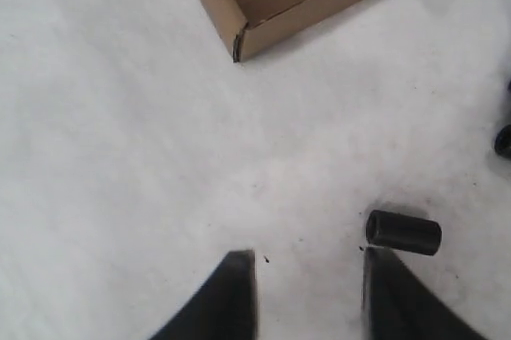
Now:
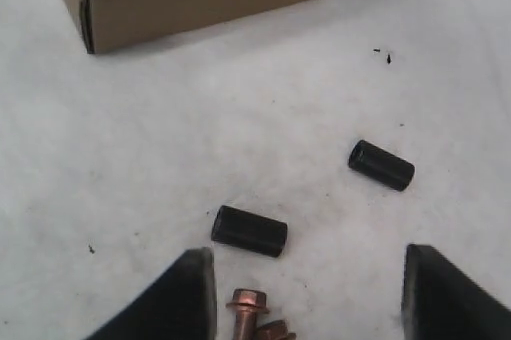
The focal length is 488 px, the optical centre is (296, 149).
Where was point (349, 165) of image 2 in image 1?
[497, 150]
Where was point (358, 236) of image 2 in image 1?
[507, 223]
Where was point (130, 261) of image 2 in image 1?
[298, 265]
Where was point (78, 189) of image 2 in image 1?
[244, 202]
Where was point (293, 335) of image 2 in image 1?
hidden
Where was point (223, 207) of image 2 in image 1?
[378, 212]
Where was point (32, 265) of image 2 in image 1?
hidden
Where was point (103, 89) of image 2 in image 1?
[251, 98]
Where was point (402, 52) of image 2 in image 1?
out of view
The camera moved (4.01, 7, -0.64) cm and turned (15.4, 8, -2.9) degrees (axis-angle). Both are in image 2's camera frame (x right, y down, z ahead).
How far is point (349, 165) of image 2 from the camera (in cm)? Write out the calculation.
In image 1: (497, 150)
Lens distortion: small
Corrected for the turn = (497, 150) rotated by (-15.4, -8, 2.9) degrees = (423, 290)
Disparity in y = 290 - 165 = 125 px
Pixels from centre = 290 - 149 = 141 px
Depth = (focal length * move down - pixels from centre * move ahead) / disparity = (488 * 7 - 141 * (-0.64)) / 125 = (3416 - (-90.24)) / 125 = 3506.24 / 125 = 28.0 cm
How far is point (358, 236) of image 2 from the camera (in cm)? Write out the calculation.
In image 1: (507, 223)
Lens distortion: small
Corrected for the turn = (507, 223) rotated by (-15.4, -8, 2.9) degrees = (436, 369)
Disparity in y = 369 - 236 = 133 px
Pixels from centre = 369 - 149 = 220 px
Depth = (focal length * move down - pixels from centre * move ahead) / disparity = (488 * 7 - 220 * (-0.64)) / 133 = (3416 - (-140.8)) / 133 = 3556.8 / 133 = 26.7 cm
